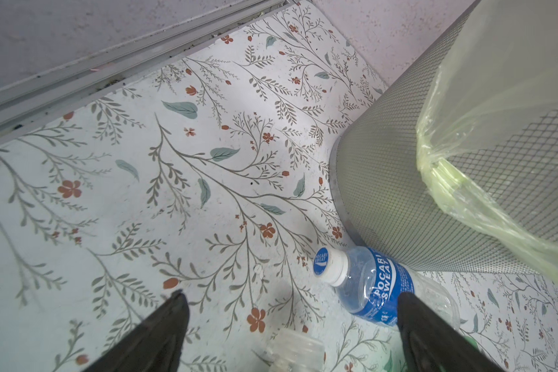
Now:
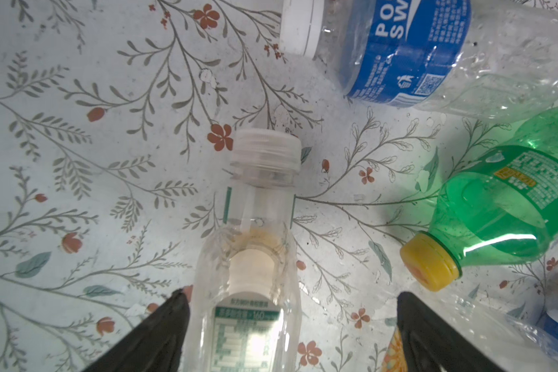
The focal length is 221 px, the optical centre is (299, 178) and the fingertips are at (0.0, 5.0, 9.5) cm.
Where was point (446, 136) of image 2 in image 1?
[395, 343]
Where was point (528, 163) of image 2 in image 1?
out of view
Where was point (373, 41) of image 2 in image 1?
[372, 296]
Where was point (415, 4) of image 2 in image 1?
[392, 284]
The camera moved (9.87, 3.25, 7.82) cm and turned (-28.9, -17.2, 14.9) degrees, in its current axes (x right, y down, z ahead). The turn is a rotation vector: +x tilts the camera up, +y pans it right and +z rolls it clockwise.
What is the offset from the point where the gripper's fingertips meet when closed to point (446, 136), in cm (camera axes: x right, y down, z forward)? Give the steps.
Same point in image 1: (395, 343)
Lens distortion: small, but non-square pixels can throw off triangulation
Depth ≈ 16.9 cm
Right of the camera ≈ 11.4 cm
Down from the camera ≈ -3.0 cm
From the fingertips = (right, down, depth) − fingertips = (11.4, -3.0, 16.9) − (0.0, 5.0, 9.5) = (11.4, -8.0, 7.4) cm
Would closing now pinch that exact spot? no
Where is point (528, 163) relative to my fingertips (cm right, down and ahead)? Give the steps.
Same point in image 1: out of view, so can't triangulate
Depth ≈ 12.5 cm
Right of the camera = (x − centre x) × depth / focal length = (528 − 299) × 12.5 / 221 = 13.0 cm
Down from the camera = (y − centre y) × depth / focal length = (163 − 178) × 12.5 / 221 = -0.8 cm
From the fingertips = (right, down, depth) − fingertips = (13.0, -0.8, 12.5) − (0.0, 5.0, 9.5) = (13.0, -5.8, 3.0) cm
Would closing now pinch that exact spot? no
